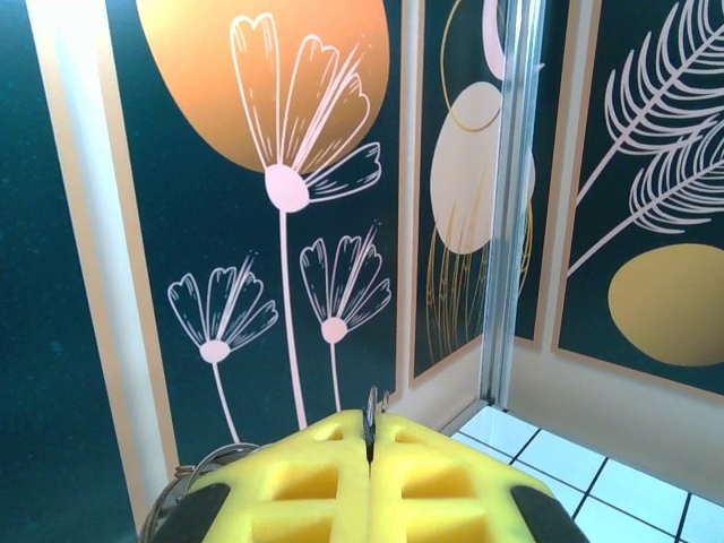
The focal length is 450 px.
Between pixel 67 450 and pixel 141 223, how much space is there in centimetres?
17.1

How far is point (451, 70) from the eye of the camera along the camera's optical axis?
575 millimetres

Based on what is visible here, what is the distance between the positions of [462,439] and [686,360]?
0.341 m

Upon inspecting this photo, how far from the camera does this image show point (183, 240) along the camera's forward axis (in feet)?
1.156

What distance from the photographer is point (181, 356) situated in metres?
0.370

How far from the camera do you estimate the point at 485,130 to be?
67.1 cm

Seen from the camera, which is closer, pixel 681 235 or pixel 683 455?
pixel 681 235

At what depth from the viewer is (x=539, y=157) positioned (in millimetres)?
704

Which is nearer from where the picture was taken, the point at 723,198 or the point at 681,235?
the point at 723,198

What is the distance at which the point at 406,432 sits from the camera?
8.1 centimetres

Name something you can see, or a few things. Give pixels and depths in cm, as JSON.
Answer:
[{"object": "aluminium corner post", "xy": [509, 204], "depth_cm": 73.0}]

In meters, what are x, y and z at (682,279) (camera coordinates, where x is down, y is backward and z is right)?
(0.008, -0.614, 0.447)

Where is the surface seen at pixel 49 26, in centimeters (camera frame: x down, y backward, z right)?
(-14.7, -26.3, -18.4)

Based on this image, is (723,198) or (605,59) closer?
(723,198)

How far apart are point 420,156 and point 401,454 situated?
525 millimetres

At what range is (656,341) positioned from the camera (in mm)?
653

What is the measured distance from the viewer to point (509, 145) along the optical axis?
0.704m

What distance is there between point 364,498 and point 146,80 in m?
0.331
